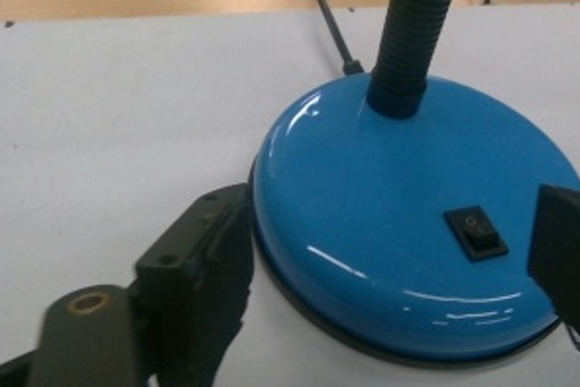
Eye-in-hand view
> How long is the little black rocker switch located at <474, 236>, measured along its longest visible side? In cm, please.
2 cm
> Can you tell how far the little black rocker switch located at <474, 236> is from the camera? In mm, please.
145 mm
